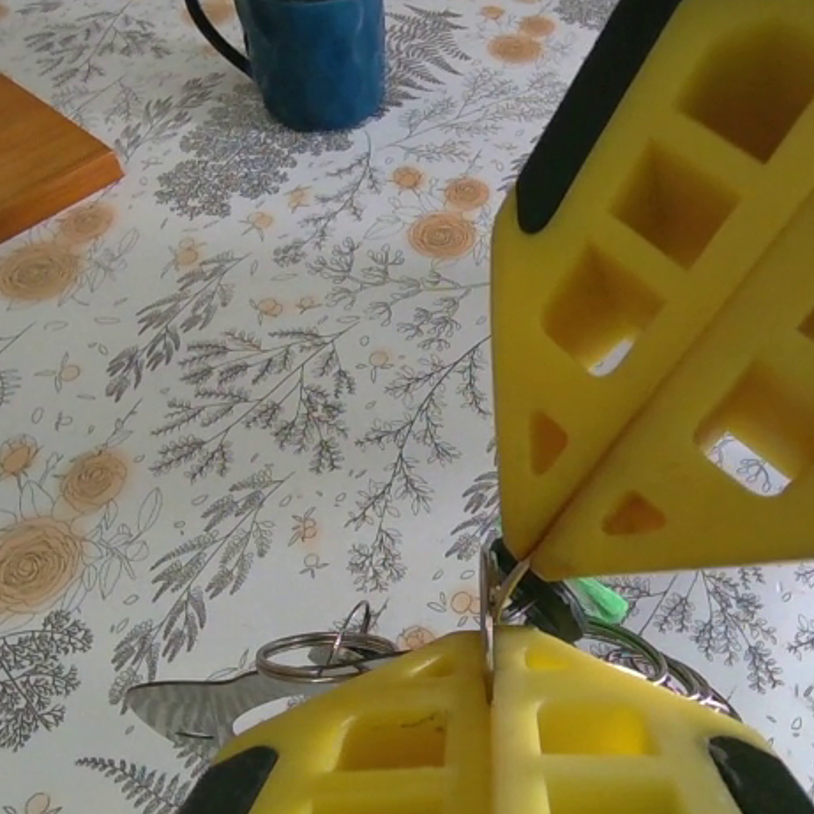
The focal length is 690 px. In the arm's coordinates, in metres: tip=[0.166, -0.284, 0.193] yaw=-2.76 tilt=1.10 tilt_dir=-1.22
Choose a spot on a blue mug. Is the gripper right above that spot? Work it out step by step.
Blue mug: at (315, 39)
Going straight down, the gripper lands at: (492, 664)
Gap right in the picture: about -0.089 m
Gap up in the picture: about 0.378 m
Picture right, in the arm's axes = (cos(yaw), sin(yaw)) = (cos(-2.76), sin(-2.76)) = (-0.928, -0.372)
Picture up, in the arm's axes = (-sin(yaw), cos(yaw)) = (0.372, -0.928)
Move = gap right * picture right + gap up * picture up = -0.089 * (-0.928, -0.372) + 0.378 * (0.372, -0.928) = (0.223, -0.318) m
Target = tip + move = (0.166, -0.284) + (0.223, -0.318) = (0.389, -0.602) m
Length of the move = sqrt(0.223^2 + (-0.318)^2) = 0.388 m
Lined up (within 0.02 m)? 0.388 >= 0.02, so no
